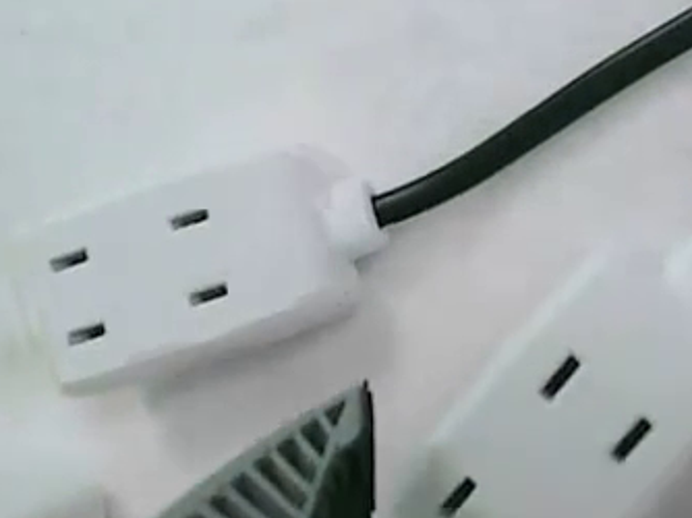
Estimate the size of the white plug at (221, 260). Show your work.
Physical span ≈ 5.8 cm
Endpoints: (31, 317), (371, 216)
Span in the image = √((371 − 31)² + (317 − 216)²) = 355 px
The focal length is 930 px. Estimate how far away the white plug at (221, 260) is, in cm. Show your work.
Distance = focal length × physical span ÷ span in the image = 930 × 5.8 ÷ 355 = 15.2 cm
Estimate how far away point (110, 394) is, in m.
0.17
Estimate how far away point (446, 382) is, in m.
0.15
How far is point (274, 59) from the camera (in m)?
0.16
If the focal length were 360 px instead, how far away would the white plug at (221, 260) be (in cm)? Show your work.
Distance = focal length × physical span ÷ span in the image = 360 × 5.8 ÷ 355 = 5.9 cm
